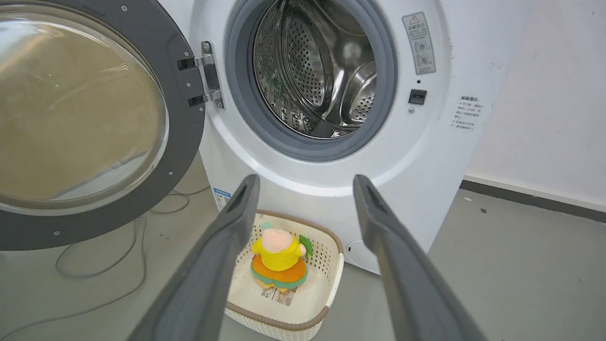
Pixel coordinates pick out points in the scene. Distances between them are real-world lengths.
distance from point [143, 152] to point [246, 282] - 40.9 centimeters
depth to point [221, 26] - 43.4 centimeters
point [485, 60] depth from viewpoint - 28.0 centimeters
